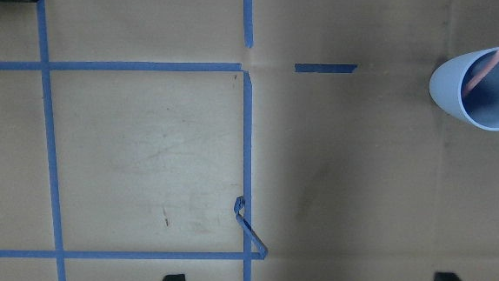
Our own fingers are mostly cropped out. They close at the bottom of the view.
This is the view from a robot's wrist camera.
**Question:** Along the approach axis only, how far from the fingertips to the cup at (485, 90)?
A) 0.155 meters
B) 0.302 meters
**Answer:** B) 0.302 meters

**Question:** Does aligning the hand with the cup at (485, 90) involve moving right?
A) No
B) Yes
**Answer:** B) Yes

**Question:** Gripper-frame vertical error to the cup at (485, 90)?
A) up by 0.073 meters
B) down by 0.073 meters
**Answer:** A) up by 0.073 meters

